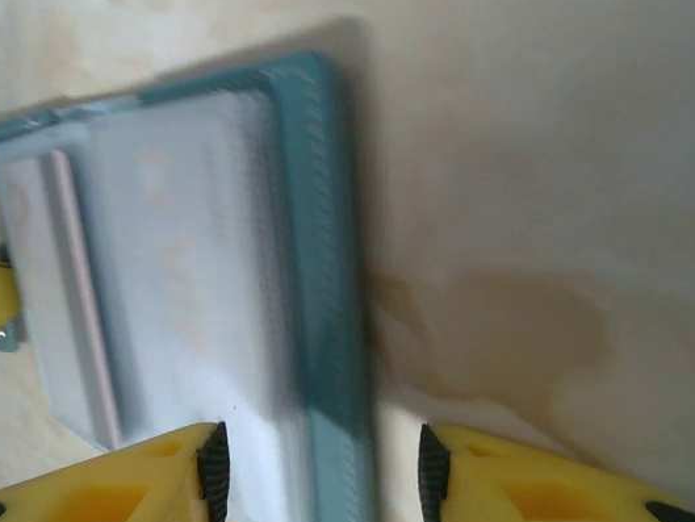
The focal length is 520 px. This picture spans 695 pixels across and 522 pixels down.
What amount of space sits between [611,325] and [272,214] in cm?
5.6

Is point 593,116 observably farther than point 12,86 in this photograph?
No

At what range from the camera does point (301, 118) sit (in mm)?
86

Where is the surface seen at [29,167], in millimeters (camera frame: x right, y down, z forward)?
(-93, -27, 146)

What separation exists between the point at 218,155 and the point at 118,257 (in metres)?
0.051

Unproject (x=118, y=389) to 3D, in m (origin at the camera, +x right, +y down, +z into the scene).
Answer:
(-0.065, 0.037, 0.144)

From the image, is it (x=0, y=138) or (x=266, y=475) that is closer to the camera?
(x=266, y=475)

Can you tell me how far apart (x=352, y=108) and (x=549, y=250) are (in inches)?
1.54

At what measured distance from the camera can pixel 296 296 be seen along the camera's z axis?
0.096m

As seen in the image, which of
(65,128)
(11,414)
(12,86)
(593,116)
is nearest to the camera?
(593,116)

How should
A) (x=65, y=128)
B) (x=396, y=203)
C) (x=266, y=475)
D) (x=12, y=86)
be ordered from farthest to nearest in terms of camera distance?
(x=12, y=86), (x=65, y=128), (x=266, y=475), (x=396, y=203)

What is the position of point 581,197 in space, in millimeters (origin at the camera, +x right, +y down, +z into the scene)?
(31, -8, 70)

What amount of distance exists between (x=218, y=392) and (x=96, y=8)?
99 mm

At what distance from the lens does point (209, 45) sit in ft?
0.341

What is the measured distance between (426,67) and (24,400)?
0.782 feet

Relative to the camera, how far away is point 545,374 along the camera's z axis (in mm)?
78

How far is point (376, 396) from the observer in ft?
0.327

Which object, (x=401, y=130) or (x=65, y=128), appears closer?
(x=401, y=130)

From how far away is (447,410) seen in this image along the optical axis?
9.1 centimetres

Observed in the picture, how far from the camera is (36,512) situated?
61 mm

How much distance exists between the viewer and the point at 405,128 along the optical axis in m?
0.082

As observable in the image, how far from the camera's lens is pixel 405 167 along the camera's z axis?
0.084 meters

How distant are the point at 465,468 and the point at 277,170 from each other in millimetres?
56
